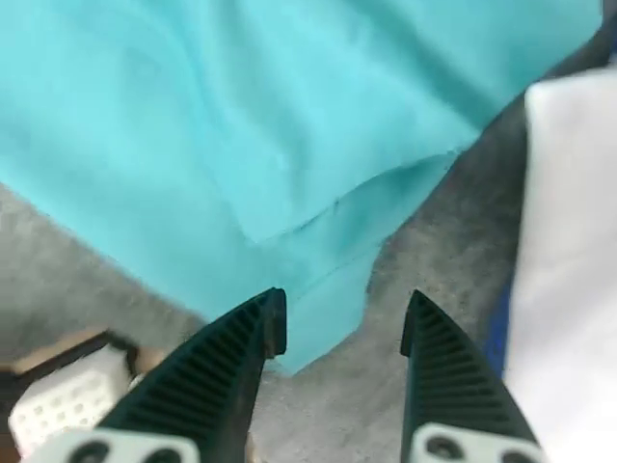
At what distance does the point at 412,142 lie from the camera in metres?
0.160

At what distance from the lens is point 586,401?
0.154m

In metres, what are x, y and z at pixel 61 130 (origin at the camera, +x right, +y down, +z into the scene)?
(-0.094, -0.037, 0.159)

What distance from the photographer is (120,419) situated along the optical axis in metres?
0.079

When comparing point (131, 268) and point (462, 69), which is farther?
point (131, 268)

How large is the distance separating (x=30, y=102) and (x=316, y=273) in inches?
4.84

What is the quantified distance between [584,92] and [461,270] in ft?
0.279

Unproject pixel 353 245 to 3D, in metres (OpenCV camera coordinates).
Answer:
(0.014, 0.006, 0.176)

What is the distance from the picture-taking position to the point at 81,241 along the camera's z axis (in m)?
0.179

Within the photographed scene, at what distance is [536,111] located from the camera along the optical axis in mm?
124

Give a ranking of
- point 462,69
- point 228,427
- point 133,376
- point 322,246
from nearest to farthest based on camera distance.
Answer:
point 228,427 < point 462,69 < point 322,246 < point 133,376

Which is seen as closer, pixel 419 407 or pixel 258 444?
pixel 419 407

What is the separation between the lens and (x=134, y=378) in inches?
8.23

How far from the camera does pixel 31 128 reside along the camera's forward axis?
6.26 inches

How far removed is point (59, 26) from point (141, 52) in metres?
0.028

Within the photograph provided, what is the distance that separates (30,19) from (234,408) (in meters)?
0.143

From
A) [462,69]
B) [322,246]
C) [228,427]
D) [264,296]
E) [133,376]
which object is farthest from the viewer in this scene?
[133,376]

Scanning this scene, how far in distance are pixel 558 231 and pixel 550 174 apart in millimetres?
19

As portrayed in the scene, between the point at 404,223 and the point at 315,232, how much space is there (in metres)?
0.036

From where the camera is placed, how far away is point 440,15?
0.467 ft

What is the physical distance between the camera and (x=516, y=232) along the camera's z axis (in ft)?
0.575

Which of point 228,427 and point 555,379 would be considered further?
point 555,379

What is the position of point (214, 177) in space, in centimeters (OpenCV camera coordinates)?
(-4.0, -2.1, 16.7)
